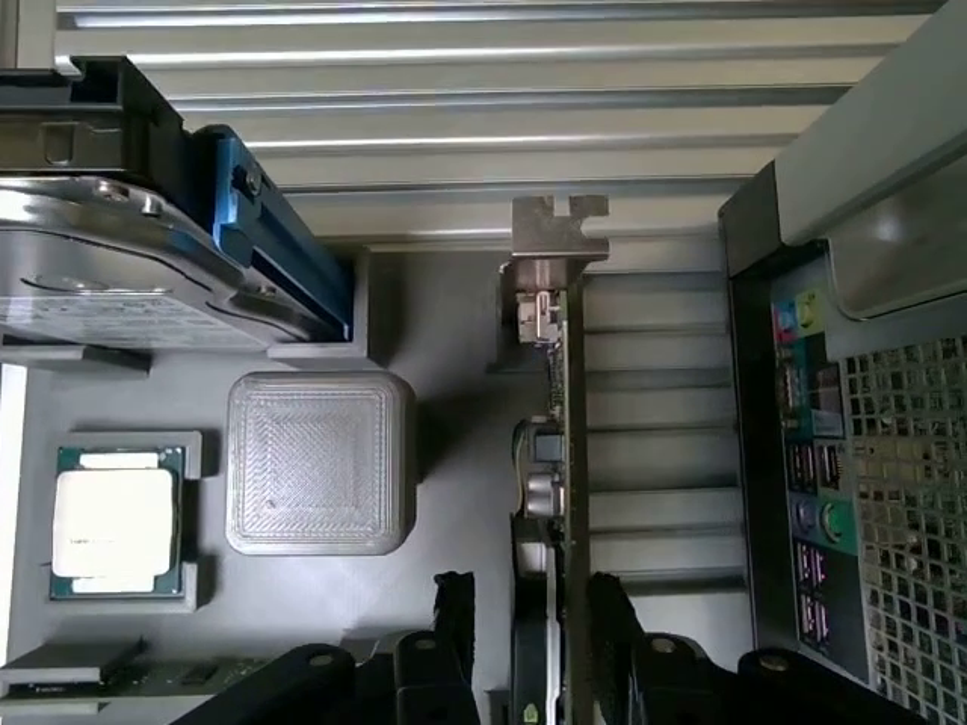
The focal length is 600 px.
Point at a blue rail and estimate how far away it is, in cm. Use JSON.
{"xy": [263, 227], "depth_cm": 12.5}
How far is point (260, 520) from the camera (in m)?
0.090
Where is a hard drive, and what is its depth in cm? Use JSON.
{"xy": [89, 257], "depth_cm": 10.6}
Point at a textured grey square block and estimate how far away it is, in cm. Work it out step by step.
Position in the image: (321, 461)
Opposite edges: (225, 462), (414, 462)
Size in pixels = 414 - 225 = 189 px
Real size: about 2.9 cm
Depth = focal length * real size / size in pixels = 600 * 2.9 / 189 = 9.2 cm
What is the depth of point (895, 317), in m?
0.160
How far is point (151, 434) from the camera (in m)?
0.221
